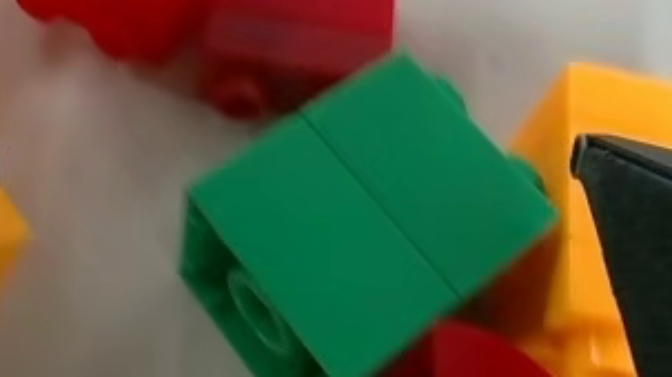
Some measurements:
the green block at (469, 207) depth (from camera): 111 mm
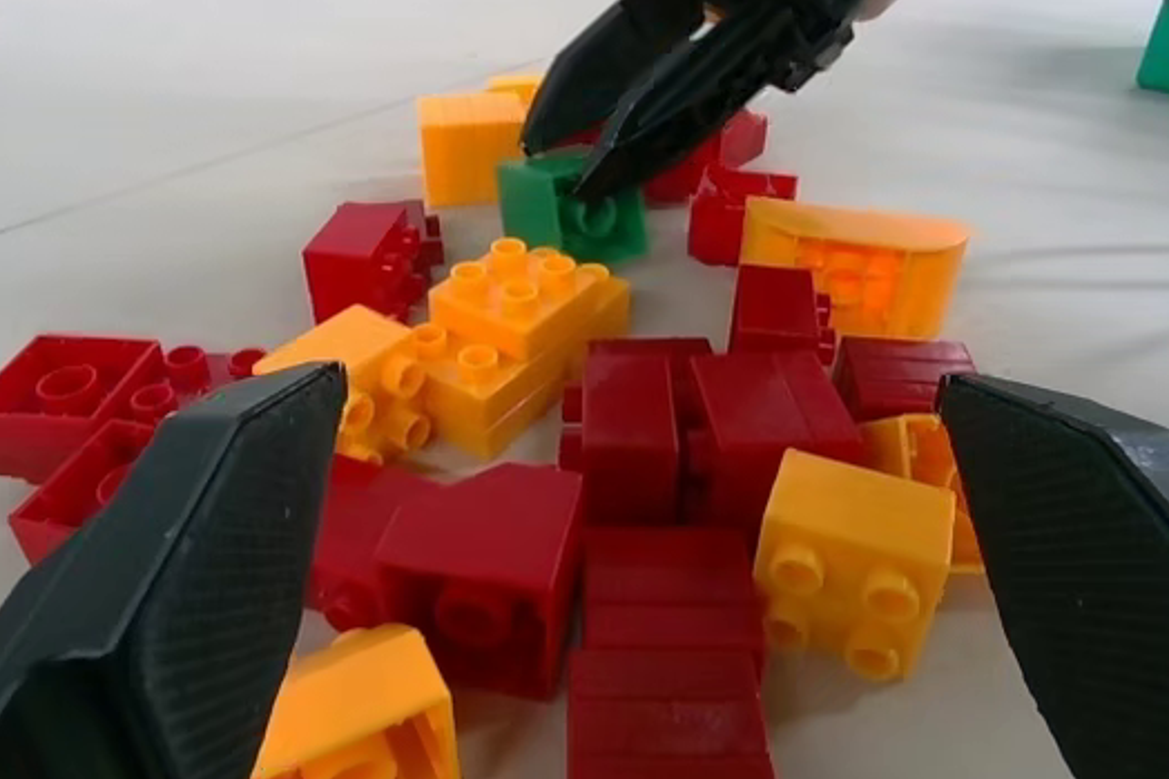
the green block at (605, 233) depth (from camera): 272 mm
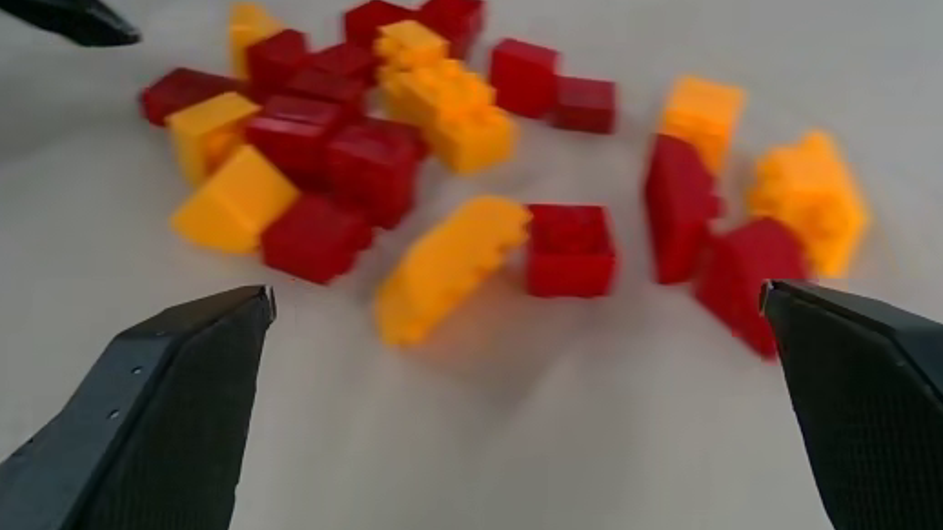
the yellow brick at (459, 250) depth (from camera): 241 mm
